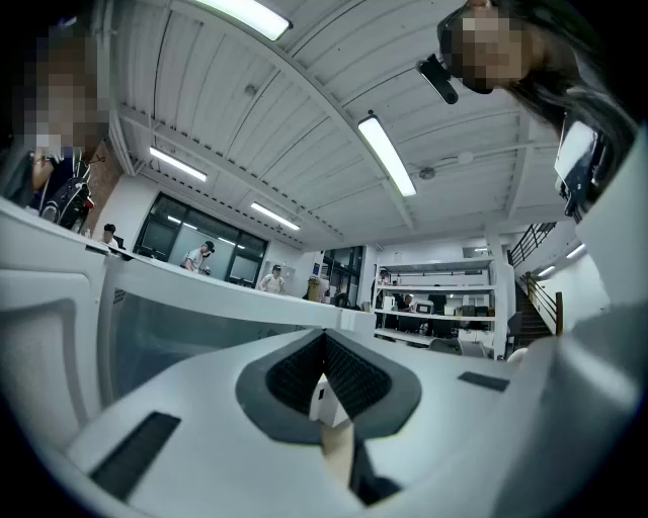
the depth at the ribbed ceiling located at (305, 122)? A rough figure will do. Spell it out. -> one hundred forty-seven centimetres
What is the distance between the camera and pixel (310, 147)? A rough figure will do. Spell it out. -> one hundred eighty-one centimetres
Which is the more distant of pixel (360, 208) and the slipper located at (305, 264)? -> no slipper in view
